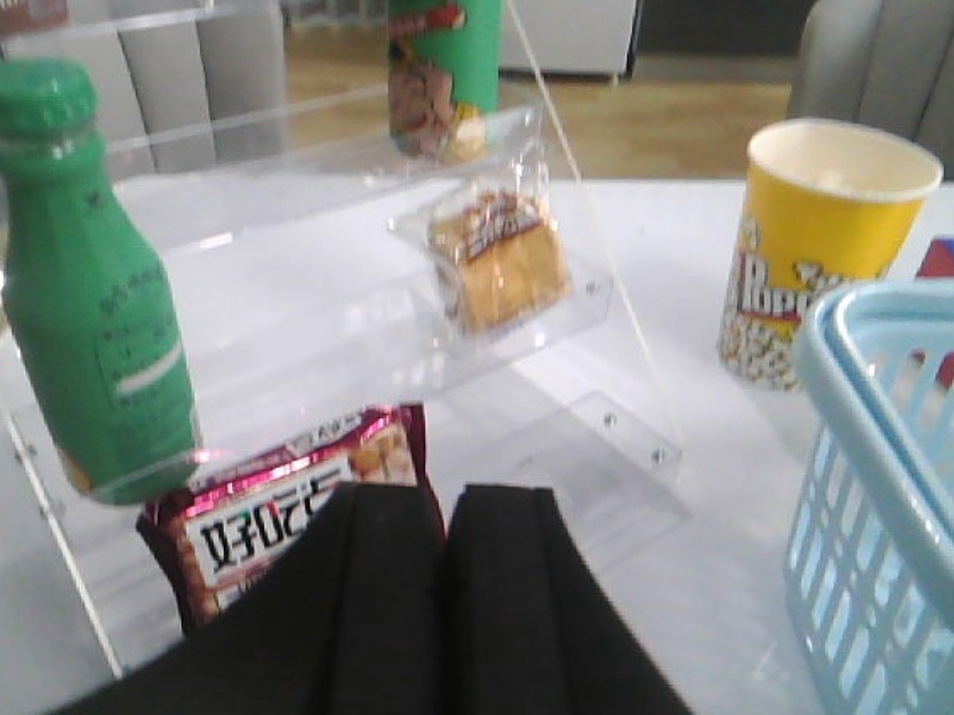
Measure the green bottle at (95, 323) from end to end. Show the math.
True size: about 19.2 cm
Edges: (7, 61), (153, 496)
Size in the image = sqrt((153 - 7)^2 + (496 - 61)^2) = 459 px
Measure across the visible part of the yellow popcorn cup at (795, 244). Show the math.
True size: about 19.3 cm
Edges: (725, 363), (865, 127)
Size in the image = sqrt((865 - 725)^2 + (363 - 127)^2) = 274 px
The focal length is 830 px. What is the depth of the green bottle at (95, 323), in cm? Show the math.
Distance = focal length * true size / size in the image = 830 * 19.2 / 459 = 34.7 cm
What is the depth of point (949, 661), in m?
0.30
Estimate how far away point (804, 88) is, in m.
1.57
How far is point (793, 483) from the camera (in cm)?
55.9
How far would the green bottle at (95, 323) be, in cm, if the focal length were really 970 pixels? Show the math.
Distance = focal length * true size / size in the image = 970 * 19.2 / 459 = 40.6 cm
